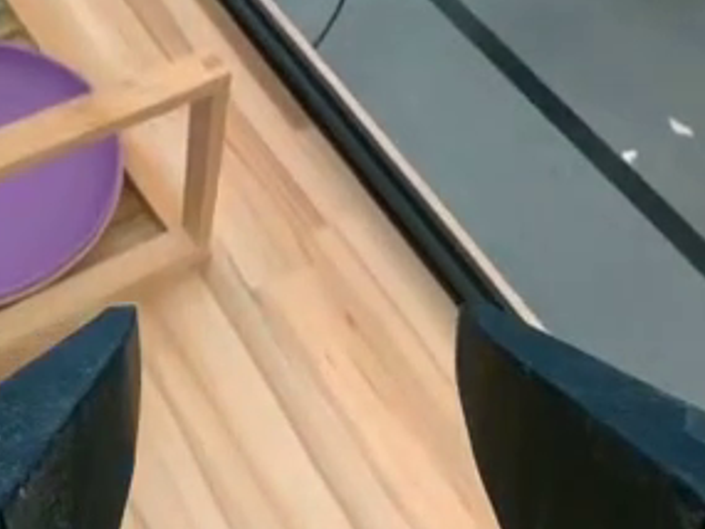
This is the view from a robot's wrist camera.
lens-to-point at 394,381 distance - 486 millimeters
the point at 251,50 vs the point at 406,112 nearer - the point at 251,50
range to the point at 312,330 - 491 millimeters
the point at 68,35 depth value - 574 millimeters
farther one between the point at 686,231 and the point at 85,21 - the point at 686,231
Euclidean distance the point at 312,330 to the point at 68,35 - 295 millimeters
